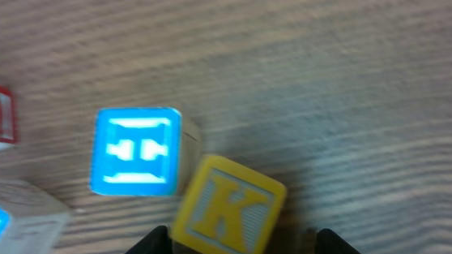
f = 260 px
### Listing the yellow cube at (226, 219) and the soccer-ball block at (31, 214) by position from left to right, someone accidentally reversed the order. Which ended up last, the soccer-ball block at (31, 214) or the yellow cube at (226, 219)?
the soccer-ball block

### Would nudging the yellow cube at (226, 219) leftward in the camera's view give it more room from the soccer-ball block at (31, 214)?
no

